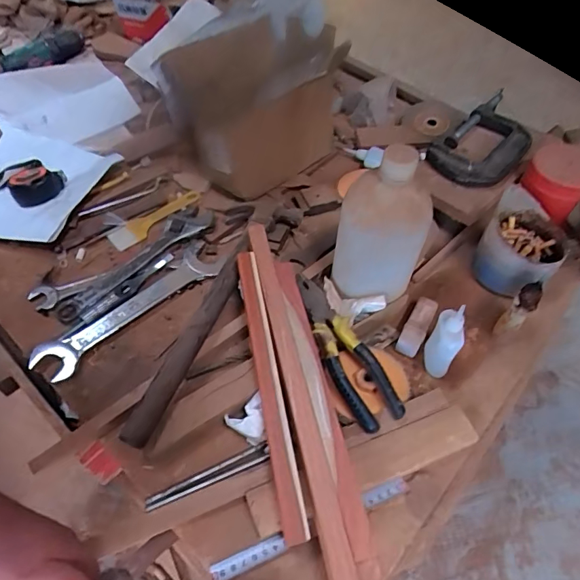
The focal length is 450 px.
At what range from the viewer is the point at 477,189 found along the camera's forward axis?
620 mm

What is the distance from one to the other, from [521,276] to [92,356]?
508 millimetres

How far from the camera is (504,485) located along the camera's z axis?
1.072 meters

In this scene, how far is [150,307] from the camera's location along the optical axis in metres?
0.552

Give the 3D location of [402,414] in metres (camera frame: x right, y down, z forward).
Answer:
(0.112, 0.124, 0.445)

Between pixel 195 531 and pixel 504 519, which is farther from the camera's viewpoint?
pixel 504 519

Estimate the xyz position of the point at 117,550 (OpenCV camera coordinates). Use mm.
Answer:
(-155, 234, 401)

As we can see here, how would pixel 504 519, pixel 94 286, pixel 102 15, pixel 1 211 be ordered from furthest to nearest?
pixel 504 519, pixel 102 15, pixel 1 211, pixel 94 286

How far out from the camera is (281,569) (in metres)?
0.398

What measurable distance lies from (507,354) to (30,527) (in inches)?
19.35

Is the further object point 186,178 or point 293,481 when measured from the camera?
point 186,178

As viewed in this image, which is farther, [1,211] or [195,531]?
[1,211]

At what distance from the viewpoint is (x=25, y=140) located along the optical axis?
26.66 inches

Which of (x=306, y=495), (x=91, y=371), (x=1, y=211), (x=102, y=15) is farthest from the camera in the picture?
(x=102, y=15)

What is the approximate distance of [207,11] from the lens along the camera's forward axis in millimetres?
779

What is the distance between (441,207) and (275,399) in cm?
35.0

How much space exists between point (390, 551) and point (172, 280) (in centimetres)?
38.5

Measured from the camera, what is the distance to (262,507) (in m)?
0.406

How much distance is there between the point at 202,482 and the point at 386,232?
11.98 inches

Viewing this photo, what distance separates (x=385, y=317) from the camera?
0.546m

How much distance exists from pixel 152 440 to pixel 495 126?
25.57 inches

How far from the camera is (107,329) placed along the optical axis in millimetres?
528

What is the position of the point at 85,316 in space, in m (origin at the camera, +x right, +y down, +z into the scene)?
(-0.242, 0.032, 0.529)
